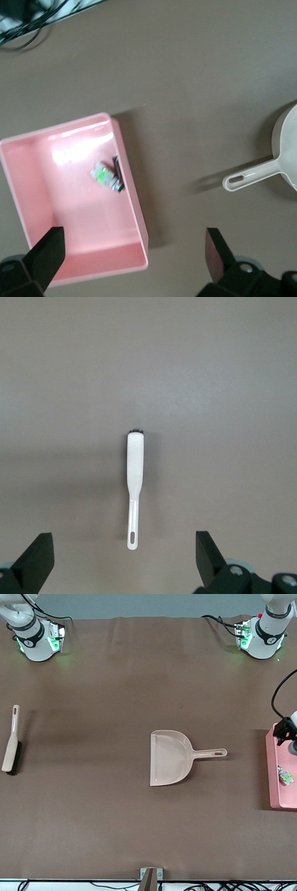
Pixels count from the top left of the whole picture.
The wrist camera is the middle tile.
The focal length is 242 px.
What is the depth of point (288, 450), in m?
0.610
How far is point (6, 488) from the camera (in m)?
0.633
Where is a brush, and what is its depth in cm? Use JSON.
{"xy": [135, 477], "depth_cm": 57.6}
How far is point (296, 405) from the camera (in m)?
0.596
